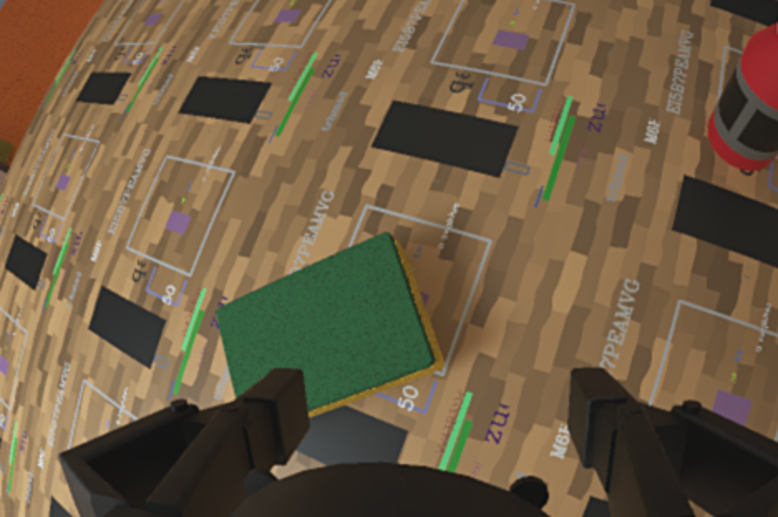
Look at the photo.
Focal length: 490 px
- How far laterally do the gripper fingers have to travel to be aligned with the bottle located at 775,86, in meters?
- I'd say 0.153 meters right.
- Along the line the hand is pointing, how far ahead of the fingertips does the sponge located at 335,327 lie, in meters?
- 0.105 meters along the approach axis.
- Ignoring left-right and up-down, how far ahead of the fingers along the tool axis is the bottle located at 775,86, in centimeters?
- 7.3 centimeters ahead.
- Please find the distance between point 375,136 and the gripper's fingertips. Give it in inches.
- Around 8.4 inches to point 375,136.
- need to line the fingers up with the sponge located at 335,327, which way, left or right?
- Left, I think.
